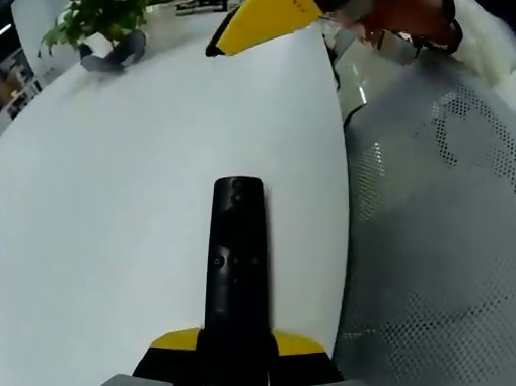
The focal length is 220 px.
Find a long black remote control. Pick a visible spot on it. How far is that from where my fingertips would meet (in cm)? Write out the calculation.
Where the fingertips would meet: pixel (235, 305), depth ≈ 12.4 cm
Long black remote control: pixel (236, 335), depth ≈ 10.2 cm
Ahead = object depth - fingertip depth = 10.2 - 12.4 = -2.2 cm
Right of the fingertips ≈ 0.1 cm
Down from the fingertips ≈ 0.9 cm
Straight-line distance = √(ahead² + right² + down²) = √((-2.2)² + 0.1² + 0.9²) = 2.4 cm
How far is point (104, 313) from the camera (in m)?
0.128
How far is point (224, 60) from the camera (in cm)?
31.4
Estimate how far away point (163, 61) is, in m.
0.341
